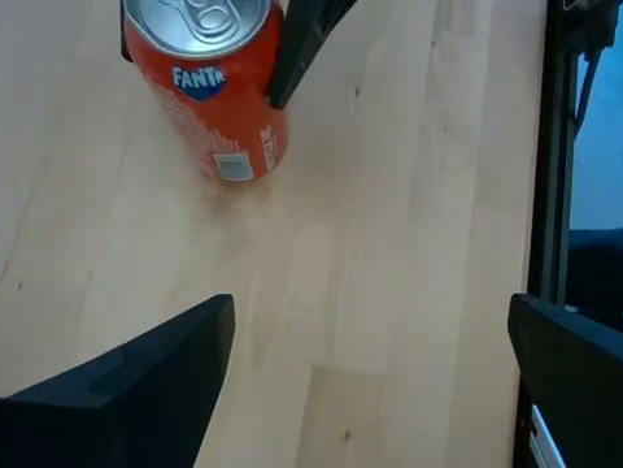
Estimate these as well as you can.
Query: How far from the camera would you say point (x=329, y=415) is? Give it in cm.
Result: About 26.1 cm
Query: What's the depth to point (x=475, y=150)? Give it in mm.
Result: About 304 mm
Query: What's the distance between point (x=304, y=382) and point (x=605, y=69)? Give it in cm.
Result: About 157.6 cm
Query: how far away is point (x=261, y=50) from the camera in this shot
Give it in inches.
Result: About 6.6 in
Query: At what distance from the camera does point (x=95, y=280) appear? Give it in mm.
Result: About 257 mm
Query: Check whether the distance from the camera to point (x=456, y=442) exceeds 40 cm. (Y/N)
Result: N
